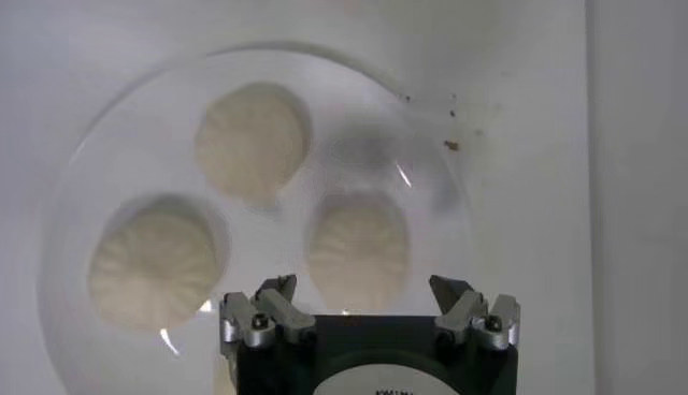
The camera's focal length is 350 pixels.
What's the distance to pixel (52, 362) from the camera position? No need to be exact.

Roughly 24 cm.

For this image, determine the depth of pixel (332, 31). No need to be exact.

Roughly 31 cm.

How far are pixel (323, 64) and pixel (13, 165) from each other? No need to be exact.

Roughly 24 cm.

